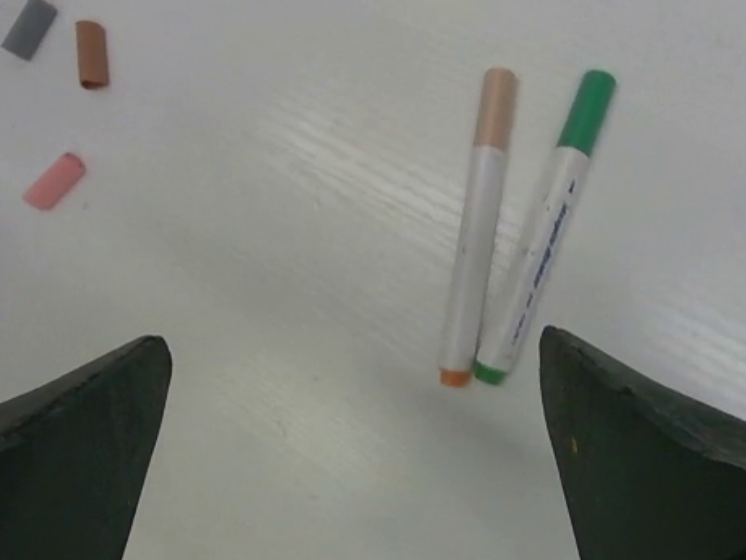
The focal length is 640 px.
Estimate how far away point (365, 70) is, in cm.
26.6
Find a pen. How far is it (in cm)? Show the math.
Location: (510, 322)
Edges: (486, 383), (604, 72)
Size in the image = √((604 - 486)² + (383 - 72)²) = 333 px
Actual size ≈ 12.3 cm
Depth = focal length × actual size / size in the image = 640 × 12.3 / 333 = 23.6 cm
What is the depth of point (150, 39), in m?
0.298
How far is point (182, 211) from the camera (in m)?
0.288
